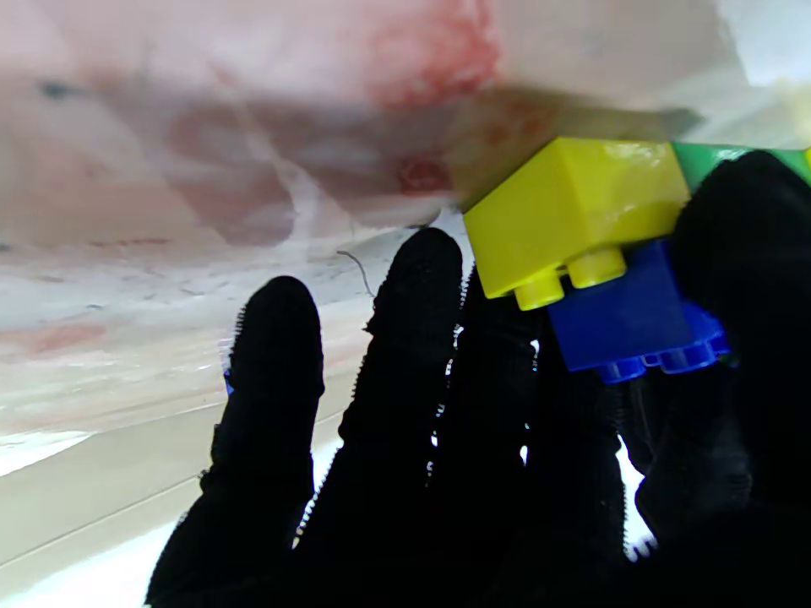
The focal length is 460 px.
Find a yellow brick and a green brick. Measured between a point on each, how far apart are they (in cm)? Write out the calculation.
Yellow brick: pixel (592, 199), depth ≈ 7.7 cm
Green brick: pixel (693, 154), depth ≈ 9.4 cm
Difference in the image plane ≈ 2.9 cm
Depth difference = 9.4 - 7.7 = 1.7 cm
Straight-line distance = sqrt(difference in the image plane^2 + depth difference^2) = sqrt(2.9^2 + 1.7^2) = 3.4 cm
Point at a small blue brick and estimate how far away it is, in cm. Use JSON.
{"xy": [629, 330], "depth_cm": 8.5}
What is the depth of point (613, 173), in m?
0.080
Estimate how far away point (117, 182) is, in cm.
5.6
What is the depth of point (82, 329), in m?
0.107
